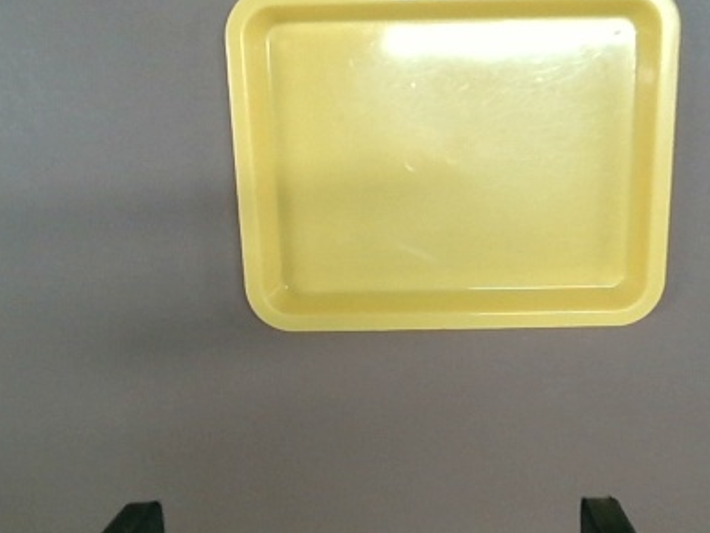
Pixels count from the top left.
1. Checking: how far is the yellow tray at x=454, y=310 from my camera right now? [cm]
56
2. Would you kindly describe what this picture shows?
An empty yellow tray with rounded corners lies on a plain grey surface, with two dark gripper tips visible at the bottom edge.
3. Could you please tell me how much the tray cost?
Sorry, the photo can't show that.
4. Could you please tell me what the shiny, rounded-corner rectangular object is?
A yellow tray.
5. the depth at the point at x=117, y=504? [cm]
66
